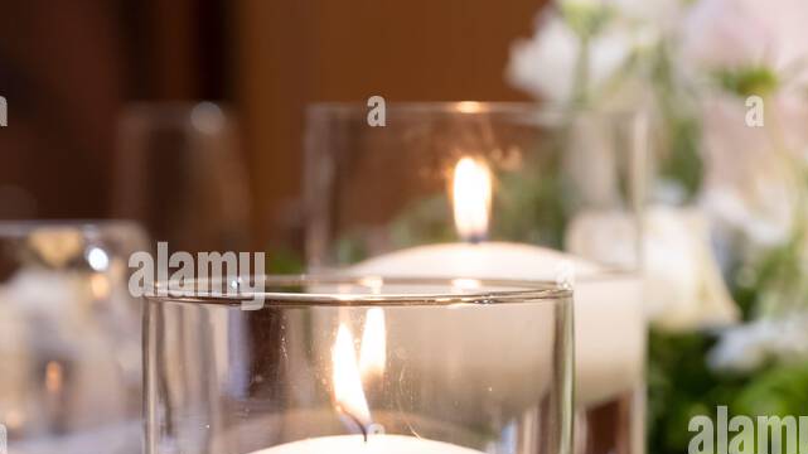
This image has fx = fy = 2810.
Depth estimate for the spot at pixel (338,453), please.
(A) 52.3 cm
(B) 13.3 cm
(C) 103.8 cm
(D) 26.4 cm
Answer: A
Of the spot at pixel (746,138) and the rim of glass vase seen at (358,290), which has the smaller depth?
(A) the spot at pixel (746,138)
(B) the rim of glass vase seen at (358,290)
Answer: B
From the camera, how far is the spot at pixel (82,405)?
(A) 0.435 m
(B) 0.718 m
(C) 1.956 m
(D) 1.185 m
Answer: B
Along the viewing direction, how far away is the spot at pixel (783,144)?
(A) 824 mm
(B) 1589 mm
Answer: A
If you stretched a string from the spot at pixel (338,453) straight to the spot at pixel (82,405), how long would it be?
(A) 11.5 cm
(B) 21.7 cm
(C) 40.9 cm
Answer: B
